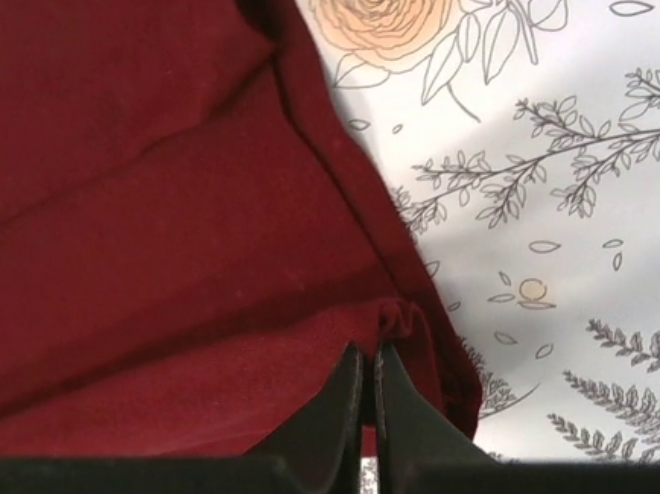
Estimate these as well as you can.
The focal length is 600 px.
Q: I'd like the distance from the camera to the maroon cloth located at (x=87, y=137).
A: 0.196 meters.
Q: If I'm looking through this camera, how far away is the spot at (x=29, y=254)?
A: Approximately 0.234 meters.
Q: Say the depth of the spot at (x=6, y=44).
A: It's about 0.194 meters away.
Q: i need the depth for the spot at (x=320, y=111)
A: About 0.168 meters.
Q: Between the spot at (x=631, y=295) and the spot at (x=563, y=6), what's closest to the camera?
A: Closer: the spot at (x=563, y=6)
